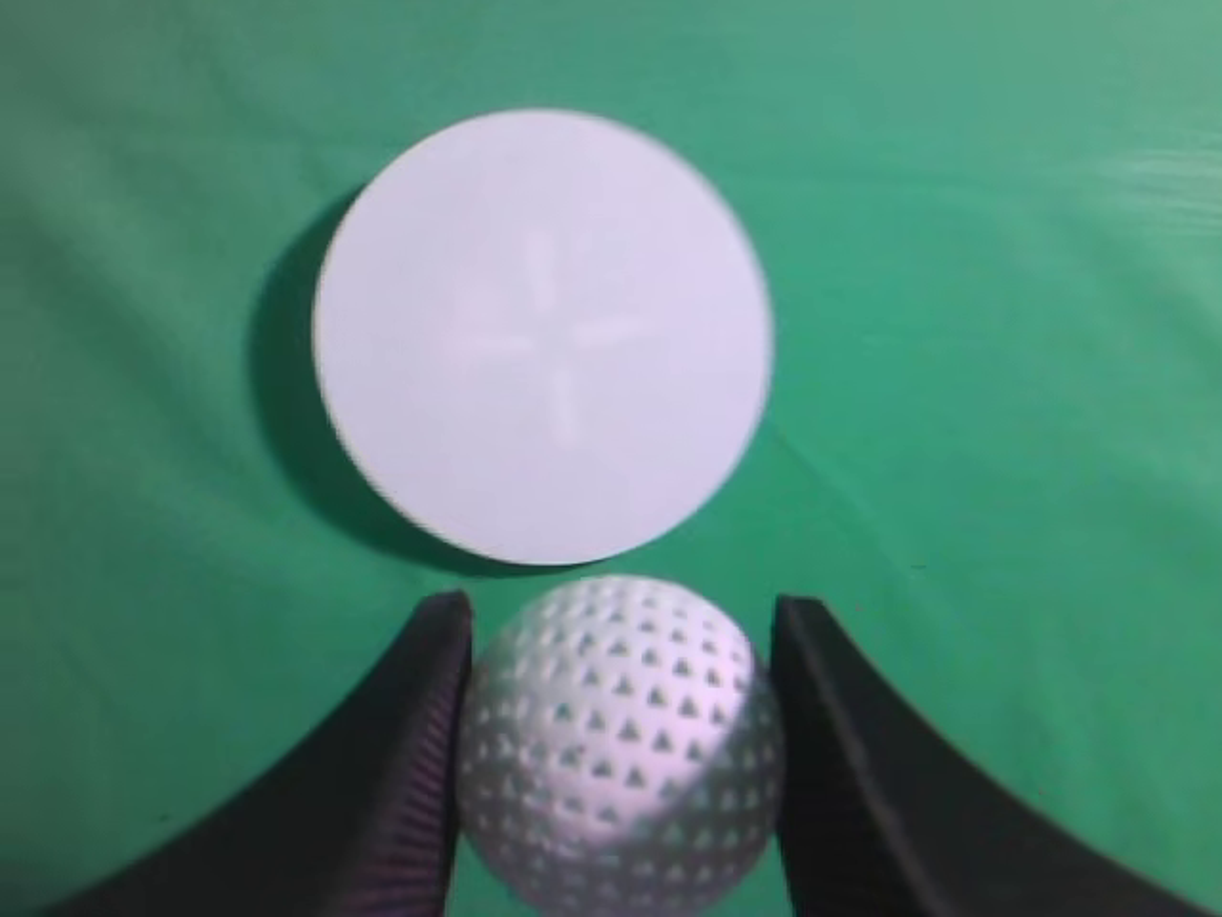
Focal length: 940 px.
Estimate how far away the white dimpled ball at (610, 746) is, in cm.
10.1
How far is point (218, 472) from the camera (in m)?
0.255
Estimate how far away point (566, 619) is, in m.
0.107
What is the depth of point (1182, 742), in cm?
25.5
